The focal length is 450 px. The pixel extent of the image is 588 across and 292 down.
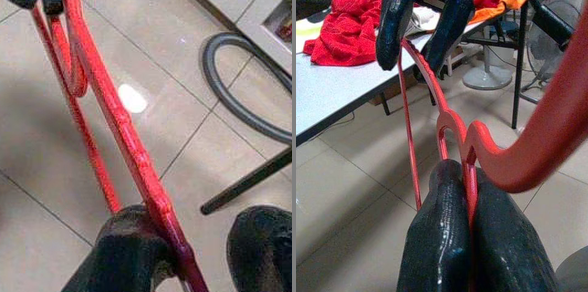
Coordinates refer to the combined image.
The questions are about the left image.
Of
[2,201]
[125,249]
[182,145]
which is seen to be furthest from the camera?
[182,145]

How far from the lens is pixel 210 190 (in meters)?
1.101

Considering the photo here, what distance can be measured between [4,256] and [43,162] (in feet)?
0.712

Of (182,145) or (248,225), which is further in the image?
(182,145)

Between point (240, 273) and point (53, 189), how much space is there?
88.8cm

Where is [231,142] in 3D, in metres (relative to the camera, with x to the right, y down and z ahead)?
(0.233, -0.010, 1.211)

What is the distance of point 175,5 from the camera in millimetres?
1396

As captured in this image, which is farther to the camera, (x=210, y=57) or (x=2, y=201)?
(x=210, y=57)

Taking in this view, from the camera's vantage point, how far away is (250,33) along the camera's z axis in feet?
4.501

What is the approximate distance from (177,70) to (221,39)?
0.679 ft

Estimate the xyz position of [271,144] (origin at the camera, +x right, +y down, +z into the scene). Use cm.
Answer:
(36.0, -0.4, 126.7)

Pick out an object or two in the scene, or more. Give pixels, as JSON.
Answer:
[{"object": "hanger bar", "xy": [116, 124]}]

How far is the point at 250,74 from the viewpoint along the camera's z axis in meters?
1.376

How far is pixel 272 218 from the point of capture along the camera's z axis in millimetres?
84

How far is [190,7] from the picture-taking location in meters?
1.421

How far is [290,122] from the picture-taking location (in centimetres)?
133.9

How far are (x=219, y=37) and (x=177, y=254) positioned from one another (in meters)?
1.341

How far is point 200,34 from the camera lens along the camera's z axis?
4.509 feet
